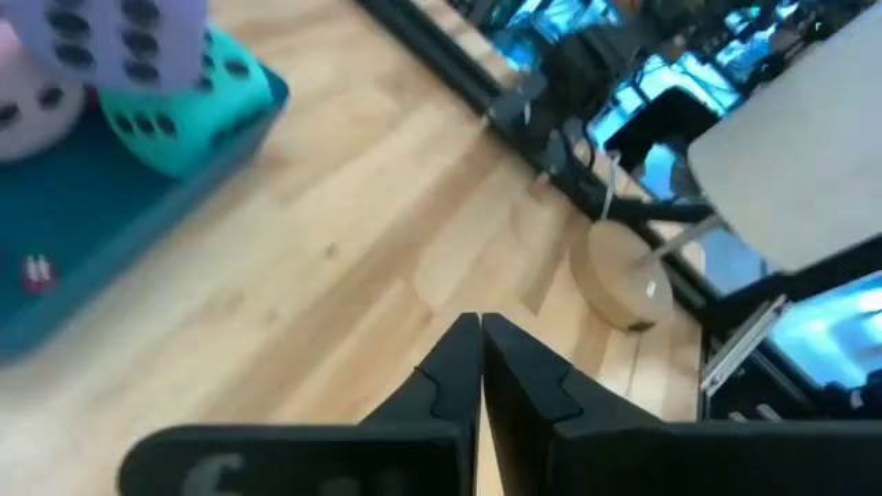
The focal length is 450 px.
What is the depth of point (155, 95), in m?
0.27
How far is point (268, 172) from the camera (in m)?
0.38
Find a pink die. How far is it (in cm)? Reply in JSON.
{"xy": [42, 101], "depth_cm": 26.2}
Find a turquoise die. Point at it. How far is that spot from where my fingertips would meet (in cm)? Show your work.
Where the fingertips would meet: pixel (485, 330), depth ≈ 11.0 cm
Turquoise die: pixel (172, 128), depth ≈ 28.4 cm
Forward = object depth - fingertip depth = 28.4 - 11.0 = 17.4 cm
Right of the fingertips ≈ -18.4 cm
Down from the fingertips ≈ -9.8 cm
Straight-line distance = √(forward² + right² + down²) = √(17.4² + (-18.4)² + (-9.8)²) = 27.2 cm
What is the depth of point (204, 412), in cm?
26.5
